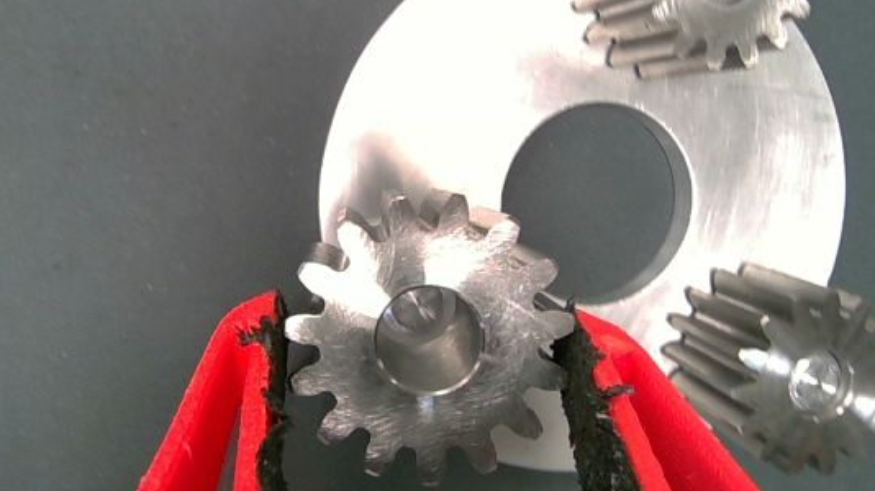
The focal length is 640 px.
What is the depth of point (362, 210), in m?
0.153
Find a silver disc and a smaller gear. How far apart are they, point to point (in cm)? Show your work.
Silver disc: at (761, 153), depth ≈ 16.5 cm
Smaller gear: at (423, 334), depth ≈ 9.5 cm
Gap in the image plane ≈ 9.9 cm
Depth gap = 16.5 − 9.5 = 7.0 cm
Total distance = √(gap in the image plane² + depth gap²) = √(9.9² + 7.0²) = 12.1 cm
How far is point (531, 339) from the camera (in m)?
0.089
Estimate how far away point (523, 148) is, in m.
0.162
